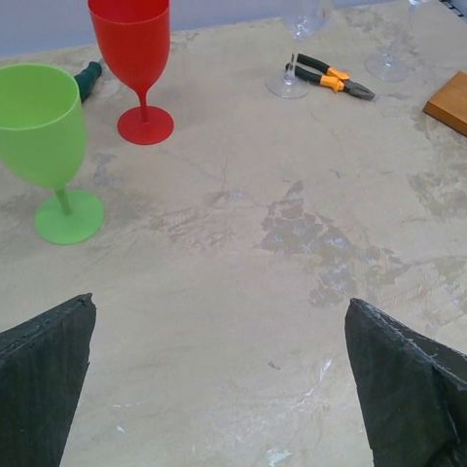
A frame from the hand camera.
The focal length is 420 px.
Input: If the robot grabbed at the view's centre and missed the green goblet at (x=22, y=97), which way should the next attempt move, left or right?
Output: left
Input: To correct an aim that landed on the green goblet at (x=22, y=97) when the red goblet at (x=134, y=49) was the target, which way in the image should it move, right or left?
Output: right
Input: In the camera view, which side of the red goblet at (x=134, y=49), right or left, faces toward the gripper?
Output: right
